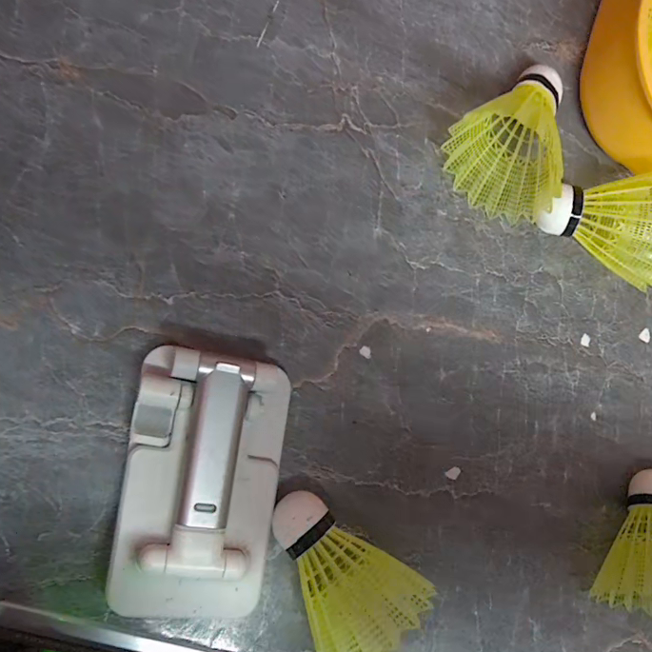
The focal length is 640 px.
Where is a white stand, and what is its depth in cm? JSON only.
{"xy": [198, 479], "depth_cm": 27.1}
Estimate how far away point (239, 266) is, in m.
0.304
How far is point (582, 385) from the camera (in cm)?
39.1
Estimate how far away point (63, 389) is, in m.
0.272
